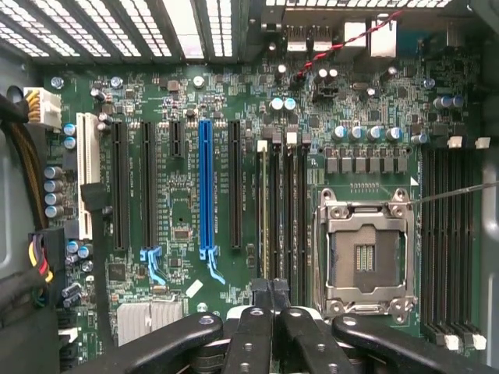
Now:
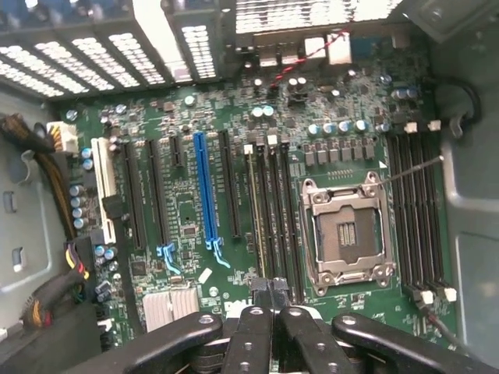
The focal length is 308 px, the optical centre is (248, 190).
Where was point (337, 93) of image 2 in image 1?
[373, 92]
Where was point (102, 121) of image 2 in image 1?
[92, 93]
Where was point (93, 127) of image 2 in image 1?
[81, 100]
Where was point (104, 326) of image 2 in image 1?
[68, 337]
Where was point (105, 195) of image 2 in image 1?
[86, 182]
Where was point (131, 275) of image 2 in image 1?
[107, 279]
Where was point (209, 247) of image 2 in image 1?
[203, 256]
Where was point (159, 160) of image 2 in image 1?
[155, 148]
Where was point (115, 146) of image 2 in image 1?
[105, 125]
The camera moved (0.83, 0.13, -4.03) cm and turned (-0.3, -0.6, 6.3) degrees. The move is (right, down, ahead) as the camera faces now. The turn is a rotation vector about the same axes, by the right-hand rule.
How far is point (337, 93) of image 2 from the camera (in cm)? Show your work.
In image 1: (373, 92)
Lens distortion: small
With the camera's turn undone = (373, 92) rotated by (0.3, 0.6, -6.3) degrees = (365, 76)
Parallax in x = 365 - 337 = 28 px
Pixels from centre = 365 - 248 = 117 px
Depth = (focal length * move right - pixels from centre * move ahead) / parallax = (308 * 0.83 - 117 * (-4.03)) / 28 = (255.64 - (-471.51)) / 28 = 727.15 / 28 = 26.0 cm
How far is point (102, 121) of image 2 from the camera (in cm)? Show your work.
In image 1: (92, 93)
Lens distortion: small
With the camera's turn undone = (92, 93) rotated by (0.3, 0.6, -6.3) degrees = (86, 109)
Parallax in x = 86 - 102 = -16 px
Pixels from centre = 86 - 248 = -162 px
Depth = (focal length * move right - pixels from centre * move ahead) / parallax = (308 * 0.83 - (-162) * (-4.03)) / (-16) = (255.64 - 652.86) / (-16) = -397.22 / (-16) = 24.8 cm
